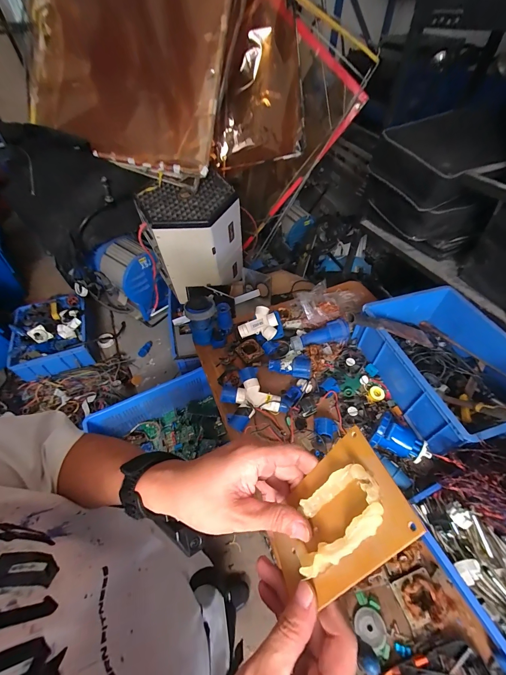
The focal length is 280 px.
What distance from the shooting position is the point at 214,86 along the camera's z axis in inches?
51.10

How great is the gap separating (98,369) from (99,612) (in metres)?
1.766

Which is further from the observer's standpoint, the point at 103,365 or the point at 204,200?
the point at 103,365

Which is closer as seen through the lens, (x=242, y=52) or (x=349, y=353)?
(x=349, y=353)

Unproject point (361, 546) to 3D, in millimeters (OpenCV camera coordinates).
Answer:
(69, 132, 177)

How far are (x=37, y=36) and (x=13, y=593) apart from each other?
2.368 metres

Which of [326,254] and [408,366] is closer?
[408,366]

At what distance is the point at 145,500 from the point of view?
9.72 inches

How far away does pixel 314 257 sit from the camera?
192.9 cm

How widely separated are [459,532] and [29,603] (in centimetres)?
81.2

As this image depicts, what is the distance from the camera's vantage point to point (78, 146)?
1.321m

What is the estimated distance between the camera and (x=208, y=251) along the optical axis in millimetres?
1429

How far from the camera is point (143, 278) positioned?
178.8 cm

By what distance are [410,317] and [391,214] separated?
0.416 meters

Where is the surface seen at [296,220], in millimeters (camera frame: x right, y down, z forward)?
(348, -933, 2239)

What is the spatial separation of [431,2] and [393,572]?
1519 mm

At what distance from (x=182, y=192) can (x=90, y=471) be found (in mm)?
1407

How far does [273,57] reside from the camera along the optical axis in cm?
153.2

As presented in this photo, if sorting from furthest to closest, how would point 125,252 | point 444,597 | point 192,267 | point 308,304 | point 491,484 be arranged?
point 125,252, point 192,267, point 308,304, point 491,484, point 444,597

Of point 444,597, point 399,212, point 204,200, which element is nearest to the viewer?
point 444,597

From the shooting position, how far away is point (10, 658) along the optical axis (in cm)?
17.3

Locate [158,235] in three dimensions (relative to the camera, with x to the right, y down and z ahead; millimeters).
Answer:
(-444, -476, 1310)

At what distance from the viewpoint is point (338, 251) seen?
181.3cm
